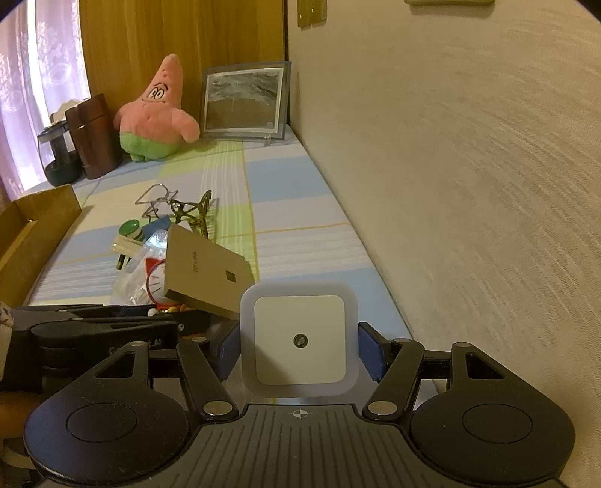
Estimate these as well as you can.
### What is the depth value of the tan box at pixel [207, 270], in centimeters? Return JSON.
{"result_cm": 23.6}

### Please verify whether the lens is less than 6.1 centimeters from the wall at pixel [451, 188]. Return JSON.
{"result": false}

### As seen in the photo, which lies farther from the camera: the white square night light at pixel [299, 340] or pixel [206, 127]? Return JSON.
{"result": "pixel [206, 127]"}

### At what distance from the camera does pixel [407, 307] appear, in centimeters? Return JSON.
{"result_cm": 23.4}

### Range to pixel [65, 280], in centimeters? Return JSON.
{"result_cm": 28.5}

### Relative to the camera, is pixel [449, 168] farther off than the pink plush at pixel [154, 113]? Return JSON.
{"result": false}

